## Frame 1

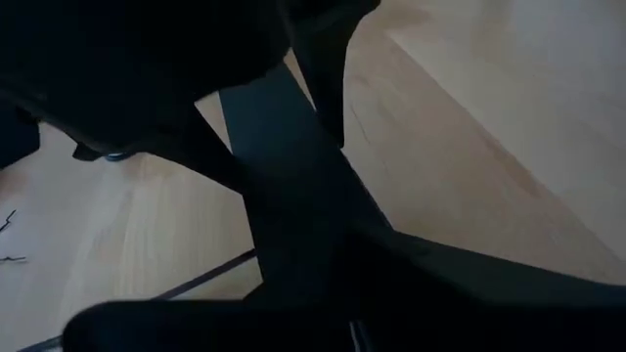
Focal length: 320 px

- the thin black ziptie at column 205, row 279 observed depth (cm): 18.5
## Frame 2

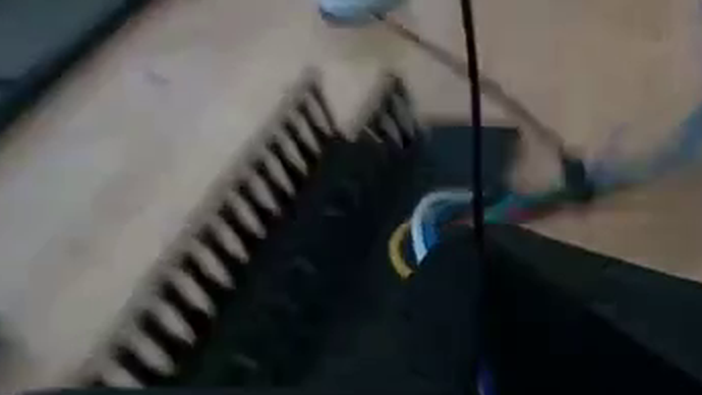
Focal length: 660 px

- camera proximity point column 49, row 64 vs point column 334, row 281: point column 334, row 281
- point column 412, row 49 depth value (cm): 40.1
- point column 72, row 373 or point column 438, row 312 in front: point column 438, row 312
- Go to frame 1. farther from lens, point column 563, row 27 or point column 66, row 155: point column 66, row 155
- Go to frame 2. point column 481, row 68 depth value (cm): 36.4
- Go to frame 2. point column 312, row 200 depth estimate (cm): 26.3
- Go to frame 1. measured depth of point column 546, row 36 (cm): 22.8
